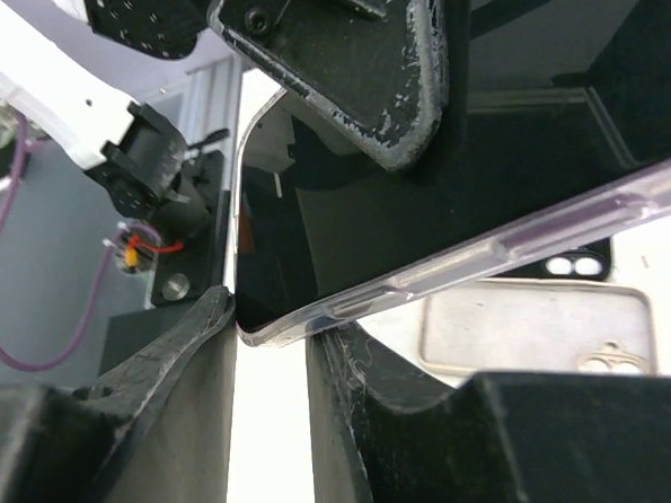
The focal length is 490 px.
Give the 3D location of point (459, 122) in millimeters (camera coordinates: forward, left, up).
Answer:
(89, -22, 23)

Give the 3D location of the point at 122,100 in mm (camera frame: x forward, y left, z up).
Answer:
(409, 187, 132)

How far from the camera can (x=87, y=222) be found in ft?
2.01

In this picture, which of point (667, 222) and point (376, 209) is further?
point (667, 222)

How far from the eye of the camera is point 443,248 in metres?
0.09

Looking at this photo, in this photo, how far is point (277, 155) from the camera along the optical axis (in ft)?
0.43

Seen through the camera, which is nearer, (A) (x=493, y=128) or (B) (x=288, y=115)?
(A) (x=493, y=128)

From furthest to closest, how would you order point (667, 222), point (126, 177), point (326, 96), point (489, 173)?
point (126, 177) → point (667, 222) → point (326, 96) → point (489, 173)

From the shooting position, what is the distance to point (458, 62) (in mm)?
93

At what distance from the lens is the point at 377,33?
0.10 m

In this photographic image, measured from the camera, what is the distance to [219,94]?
0.66 meters

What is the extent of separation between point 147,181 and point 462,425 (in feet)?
1.40

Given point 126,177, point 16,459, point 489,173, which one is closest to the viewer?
point 16,459

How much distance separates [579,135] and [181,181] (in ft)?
1.50

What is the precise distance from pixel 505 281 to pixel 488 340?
0.05 meters

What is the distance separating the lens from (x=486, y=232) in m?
0.08

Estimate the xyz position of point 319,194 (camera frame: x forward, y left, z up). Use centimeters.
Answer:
(11.3, 0.4, 1.3)

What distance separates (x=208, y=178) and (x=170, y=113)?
18.2 centimetres

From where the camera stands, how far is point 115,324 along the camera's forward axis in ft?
1.65

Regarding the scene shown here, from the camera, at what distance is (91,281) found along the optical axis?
0.55 meters

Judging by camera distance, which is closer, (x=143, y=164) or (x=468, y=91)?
(x=468, y=91)

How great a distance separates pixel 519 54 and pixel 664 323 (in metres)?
0.33
